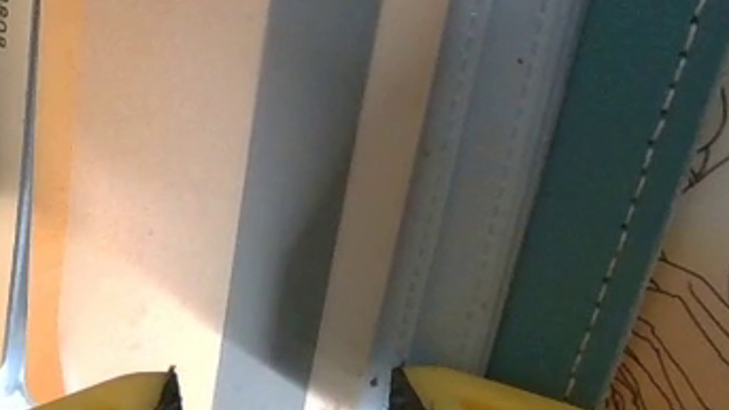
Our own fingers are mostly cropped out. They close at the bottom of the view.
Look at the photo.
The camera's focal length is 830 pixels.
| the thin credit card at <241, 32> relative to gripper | left: 5mm, up: 38mm, forward: 17mm |
